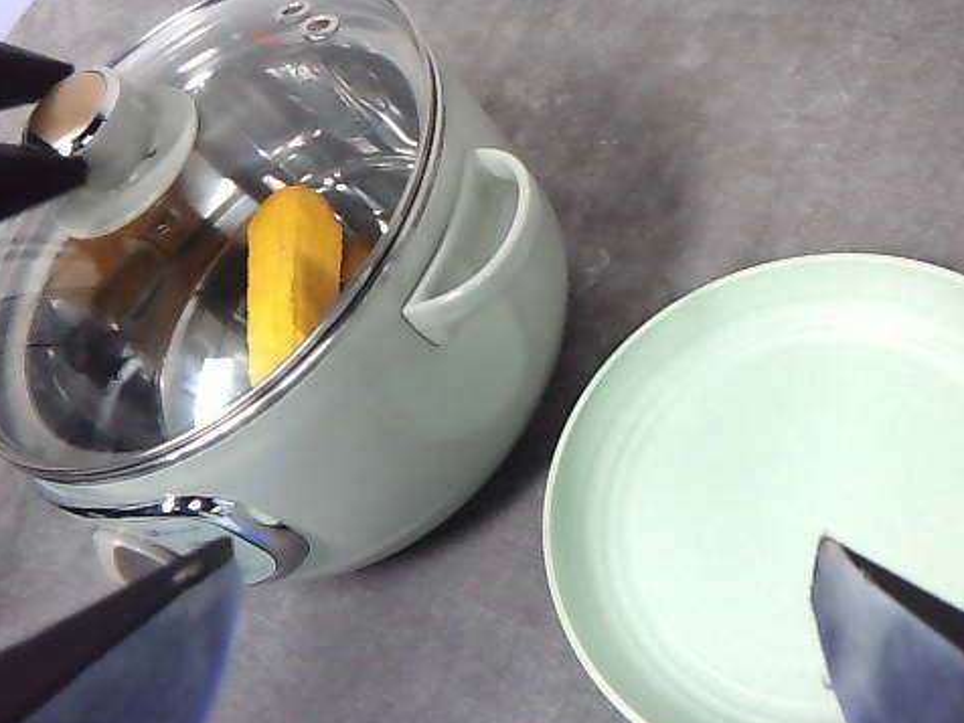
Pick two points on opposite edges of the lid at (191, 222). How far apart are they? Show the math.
Real size ≈ 12.9 cm
Edges: (93, 72), (293, 379)
Apparent size = √((293 - 93)² + (379 - 72)²) = 366 px
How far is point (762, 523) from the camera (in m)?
0.352
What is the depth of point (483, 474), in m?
0.391
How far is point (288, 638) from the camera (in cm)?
43.1
